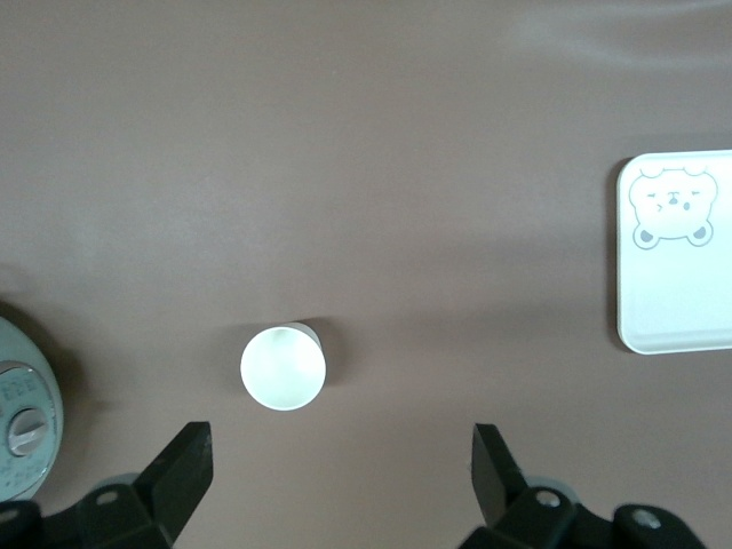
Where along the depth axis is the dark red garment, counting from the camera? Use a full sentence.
I can't tell, because I don't see any dark red garment.

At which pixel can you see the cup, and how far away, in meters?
(x=283, y=366), 0.406 m

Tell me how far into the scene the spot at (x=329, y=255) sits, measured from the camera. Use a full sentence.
The depth of the spot at (x=329, y=255) is 0.477 m.

